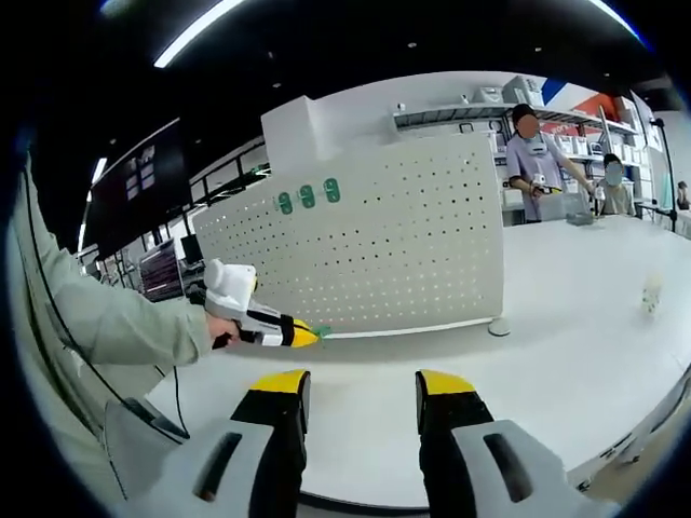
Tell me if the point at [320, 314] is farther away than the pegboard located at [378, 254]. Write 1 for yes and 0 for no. 1
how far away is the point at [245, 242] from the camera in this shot It's about 478 mm away.
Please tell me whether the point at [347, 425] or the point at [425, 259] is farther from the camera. The point at [425, 259] is the more distant one.
